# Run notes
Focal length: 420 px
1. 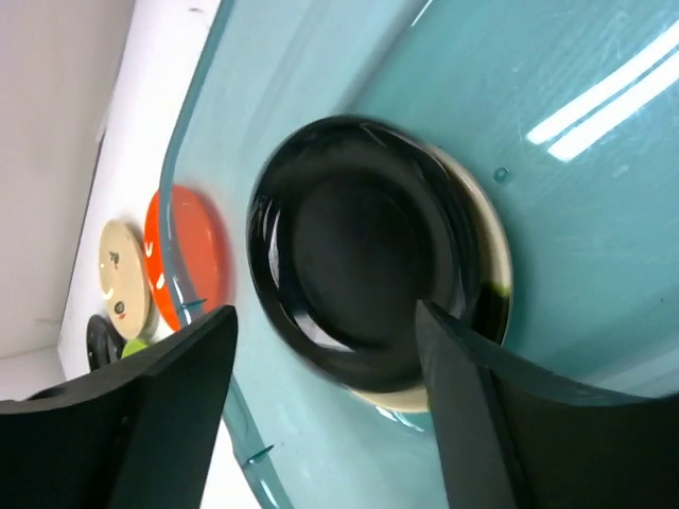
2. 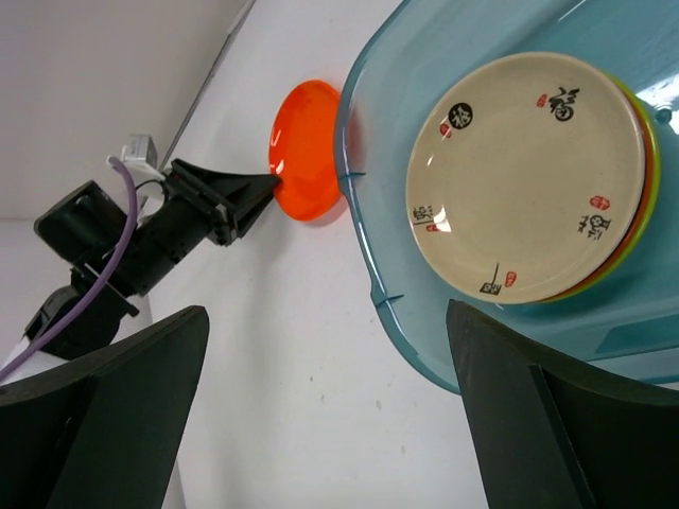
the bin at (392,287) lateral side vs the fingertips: Right.
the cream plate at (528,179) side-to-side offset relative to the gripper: Right by 11.9 centimeters.
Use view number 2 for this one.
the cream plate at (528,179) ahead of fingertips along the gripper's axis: 11.8 centimeters.
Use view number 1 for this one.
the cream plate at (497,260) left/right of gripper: Right.
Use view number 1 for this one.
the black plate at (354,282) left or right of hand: Right.
